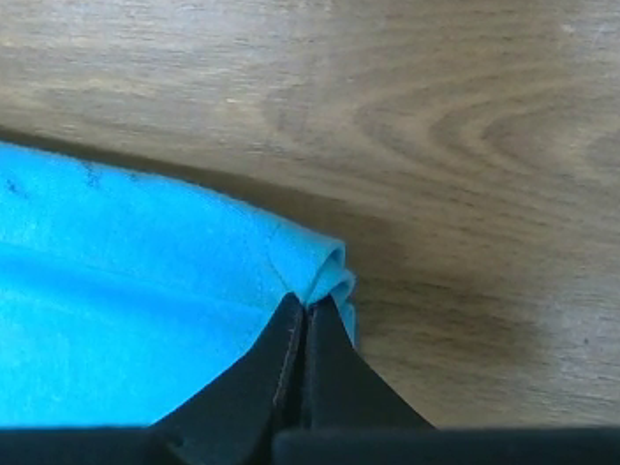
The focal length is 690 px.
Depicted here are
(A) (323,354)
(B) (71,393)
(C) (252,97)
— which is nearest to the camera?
(A) (323,354)

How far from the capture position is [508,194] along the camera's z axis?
0.494ft

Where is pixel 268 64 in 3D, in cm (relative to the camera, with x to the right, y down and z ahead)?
(-0.9, -3.8, 15.6)

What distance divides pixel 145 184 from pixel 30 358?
6.1cm

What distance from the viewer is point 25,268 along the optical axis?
175 mm

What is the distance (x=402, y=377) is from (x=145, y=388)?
6.6 cm

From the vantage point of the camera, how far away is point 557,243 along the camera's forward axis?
0.15 metres

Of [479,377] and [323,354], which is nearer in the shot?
[323,354]

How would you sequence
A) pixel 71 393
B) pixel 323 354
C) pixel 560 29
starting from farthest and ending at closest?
pixel 71 393 → pixel 560 29 → pixel 323 354

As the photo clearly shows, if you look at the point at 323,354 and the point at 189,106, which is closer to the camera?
the point at 323,354

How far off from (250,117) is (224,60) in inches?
0.55

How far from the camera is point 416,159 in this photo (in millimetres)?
154

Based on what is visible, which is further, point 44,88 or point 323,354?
point 44,88

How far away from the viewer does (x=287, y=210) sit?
0.17 meters

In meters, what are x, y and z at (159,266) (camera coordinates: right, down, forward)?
(-0.035, 0.008, 0.165)

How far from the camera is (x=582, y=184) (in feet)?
0.48

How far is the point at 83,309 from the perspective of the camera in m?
0.18

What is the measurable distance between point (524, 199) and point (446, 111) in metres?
0.03

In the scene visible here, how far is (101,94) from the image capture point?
168 millimetres

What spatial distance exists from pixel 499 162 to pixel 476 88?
1.7 centimetres

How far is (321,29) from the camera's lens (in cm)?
15.1

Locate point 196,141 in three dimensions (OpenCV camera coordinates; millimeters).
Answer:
(-27, -22, 165)
